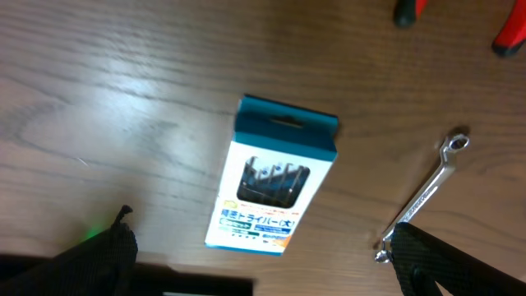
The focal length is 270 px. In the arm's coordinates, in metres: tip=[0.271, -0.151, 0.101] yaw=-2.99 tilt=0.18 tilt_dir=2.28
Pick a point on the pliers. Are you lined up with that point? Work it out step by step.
Pliers: at (508, 41)
Going straight down, the gripper lands at: (246, 109)
Offset right in the picture: about 0.161 m
Offset up in the picture: about 0.046 m
Picture right, in the arm's axes = (cos(yaw), sin(yaw)) = (cos(-2.99), sin(-2.99)) = (-0.989, -0.151)
Picture up, in the arm's axes = (-sin(yaw), cos(yaw)) = (0.151, -0.989)
Move = offset right * picture right + offset up * picture up = 0.161 * (-0.989, -0.151) + 0.046 * (0.151, -0.989) = (-0.152, -0.070) m
Target = tip + move = (0.271, -0.151) + (-0.152, -0.070) = (0.119, -0.221) m
Length of the move = sqrt((-0.152)^2 + (-0.070)^2) = 0.167 m
Lined up (within 0.02 m)? 0.167 >= 0.02, so no
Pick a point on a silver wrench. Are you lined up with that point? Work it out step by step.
Silver wrench: at (455, 143)
Going straight down, the gripper lands at: (246, 109)
Offset right in the picture: about 0.168 m
Offset up in the picture: about -0.034 m
Picture right, in the arm's axes = (cos(yaw), sin(yaw)) = (cos(-2.99), sin(-2.99)) = (-0.989, -0.151)
Picture up, in the arm's axes = (-sin(yaw), cos(yaw)) = (0.151, -0.989)
Move = offset right * picture right + offset up * picture up = 0.168 * (-0.989, -0.151) + (-0.034) * (0.151, -0.989) = (-0.171, 0.008) m
Target = tip + move = (0.271, -0.151) + (-0.171, 0.008) = (0.100, -0.143) m
Length of the move = sqrt((-0.171)^2 + 0.008^2) = 0.171 m
Lined up (within 0.02 m)? 0.171 >= 0.02, so no
